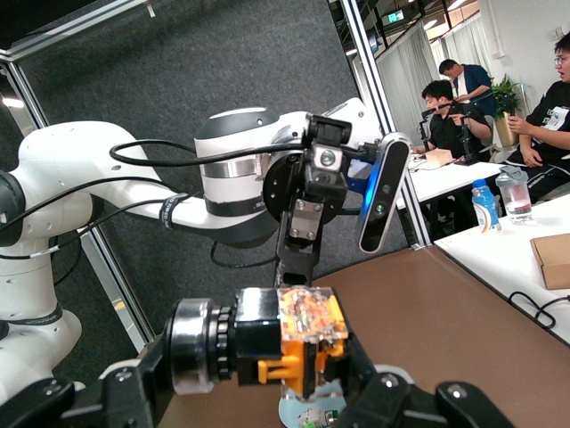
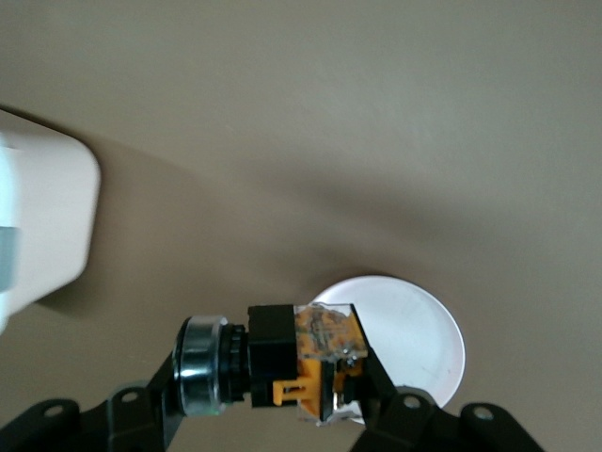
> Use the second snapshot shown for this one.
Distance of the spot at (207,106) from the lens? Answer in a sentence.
The range from the camera to the spot at (207,106) is 0.410 meters.
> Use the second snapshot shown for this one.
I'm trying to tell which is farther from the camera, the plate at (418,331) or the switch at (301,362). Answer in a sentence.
Between the switch at (301,362) and the plate at (418,331), the one that lies farther from the camera is the plate.
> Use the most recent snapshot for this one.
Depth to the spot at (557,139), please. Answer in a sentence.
From where the picture was taken, the spot at (557,139) is about 0.345 meters away.
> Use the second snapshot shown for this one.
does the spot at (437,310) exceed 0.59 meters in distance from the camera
no
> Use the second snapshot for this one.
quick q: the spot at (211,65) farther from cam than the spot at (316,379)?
yes
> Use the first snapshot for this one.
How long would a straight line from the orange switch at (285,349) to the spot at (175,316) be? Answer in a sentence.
The actual distance between the orange switch at (285,349) and the spot at (175,316) is close to 0.042 meters.
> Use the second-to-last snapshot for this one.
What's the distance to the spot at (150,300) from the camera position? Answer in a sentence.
The spot at (150,300) lies at roughly 1.448 meters from the camera.
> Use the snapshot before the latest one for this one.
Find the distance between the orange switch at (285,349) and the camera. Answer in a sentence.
Seen from the camera, the orange switch at (285,349) lies at a depth of 0.122 meters.
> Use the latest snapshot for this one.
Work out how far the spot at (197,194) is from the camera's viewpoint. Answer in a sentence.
The distance from the camera to the spot at (197,194) is 0.434 meters.
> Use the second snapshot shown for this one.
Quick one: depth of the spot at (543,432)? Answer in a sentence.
The camera sees the spot at (543,432) at a depth of 0.405 meters.
